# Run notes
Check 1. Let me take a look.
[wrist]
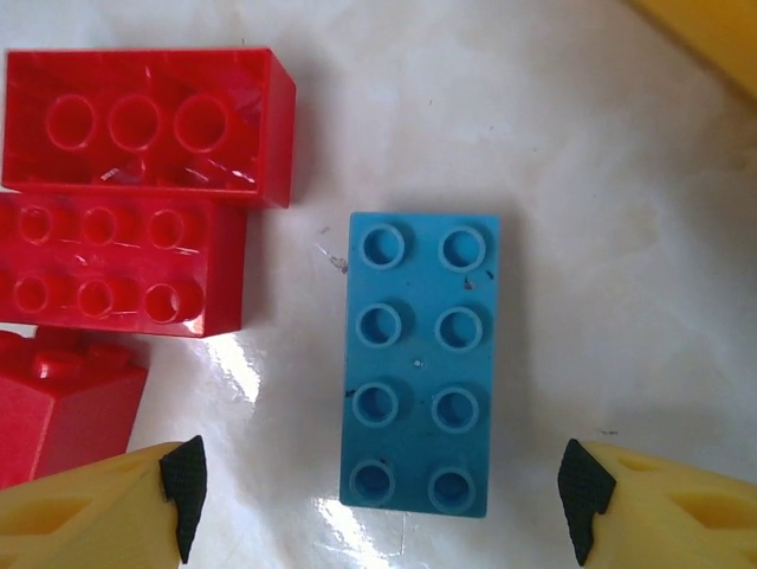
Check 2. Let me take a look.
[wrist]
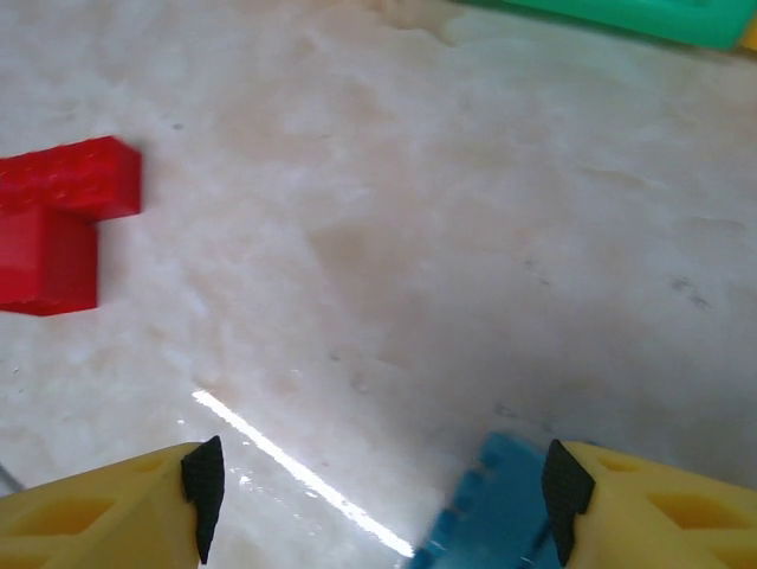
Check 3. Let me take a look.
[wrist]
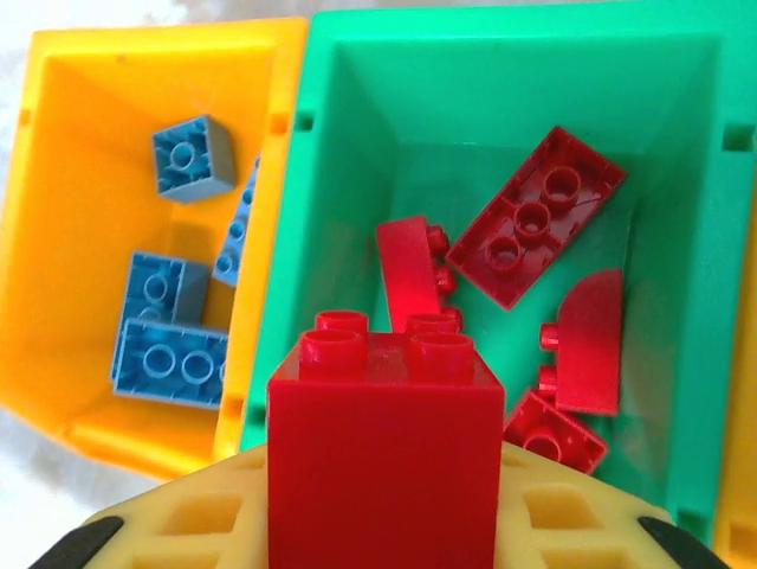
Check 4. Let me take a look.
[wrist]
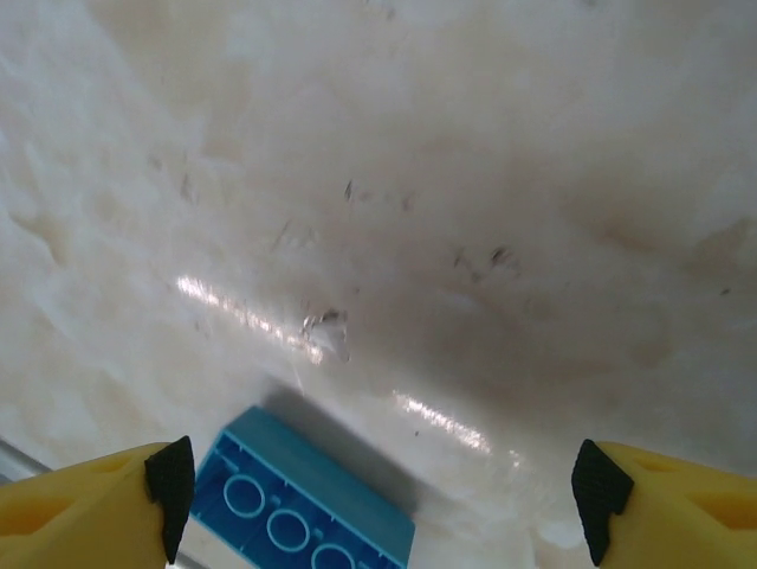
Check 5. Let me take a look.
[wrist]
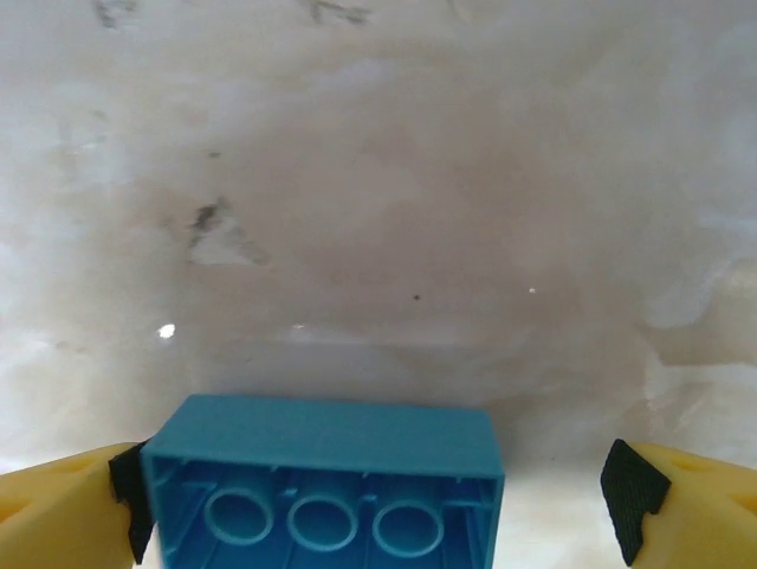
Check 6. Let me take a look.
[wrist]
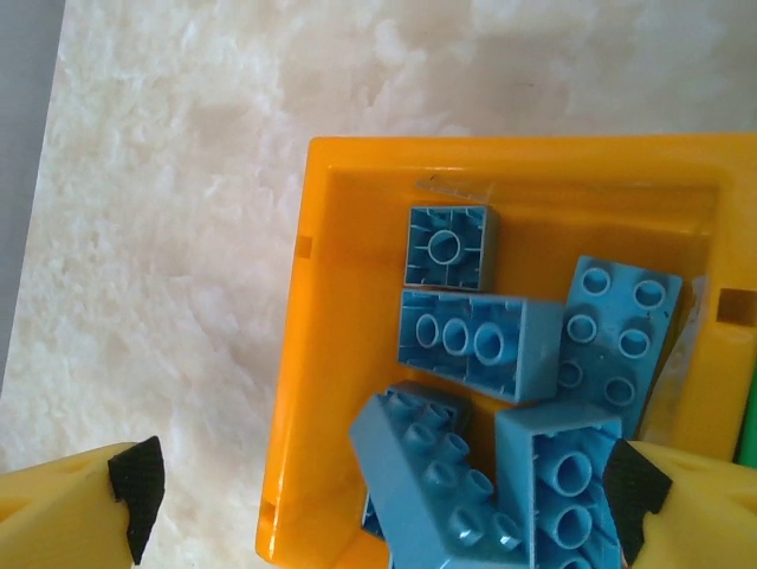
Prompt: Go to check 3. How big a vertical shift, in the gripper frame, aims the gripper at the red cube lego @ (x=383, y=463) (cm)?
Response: Looks like 2.7 cm up.

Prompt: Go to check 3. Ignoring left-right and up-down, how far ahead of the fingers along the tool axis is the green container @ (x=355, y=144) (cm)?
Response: 9.9 cm forward.

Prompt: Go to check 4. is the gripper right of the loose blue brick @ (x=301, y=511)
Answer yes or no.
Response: yes

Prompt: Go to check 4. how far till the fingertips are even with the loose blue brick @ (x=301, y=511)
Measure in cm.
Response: Approx. 2.4 cm.

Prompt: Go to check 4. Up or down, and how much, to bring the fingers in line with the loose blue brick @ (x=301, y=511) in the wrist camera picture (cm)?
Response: Shift 4.4 cm down to line up.

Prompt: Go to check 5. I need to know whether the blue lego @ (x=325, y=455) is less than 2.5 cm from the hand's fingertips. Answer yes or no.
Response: yes

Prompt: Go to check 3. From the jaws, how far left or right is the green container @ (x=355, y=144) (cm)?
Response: Looks like 0.8 cm left.

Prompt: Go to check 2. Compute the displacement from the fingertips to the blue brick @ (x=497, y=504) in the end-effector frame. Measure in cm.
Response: Should be 3.7 cm right, 5.3 cm down and 3.4 cm forward.

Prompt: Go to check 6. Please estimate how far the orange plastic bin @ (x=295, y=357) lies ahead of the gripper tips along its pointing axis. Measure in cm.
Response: Around 5.6 cm forward.

